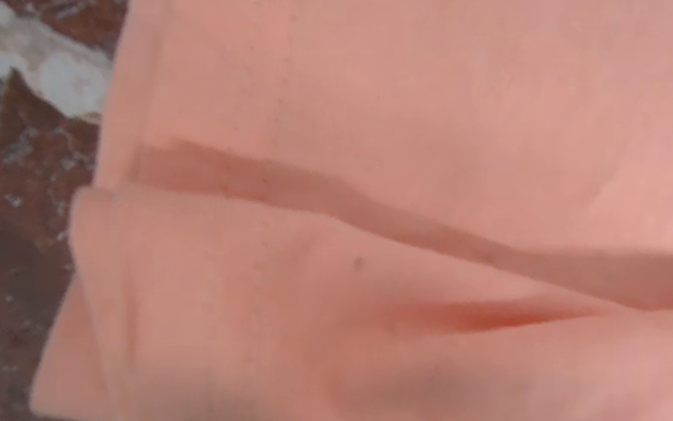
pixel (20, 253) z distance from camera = 95 mm
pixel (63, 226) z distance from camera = 95 mm
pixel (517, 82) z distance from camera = 91 mm
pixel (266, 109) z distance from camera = 93 mm
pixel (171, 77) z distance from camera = 93 mm
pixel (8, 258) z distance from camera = 95 mm
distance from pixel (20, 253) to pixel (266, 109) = 49 mm
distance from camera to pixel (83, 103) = 95 mm
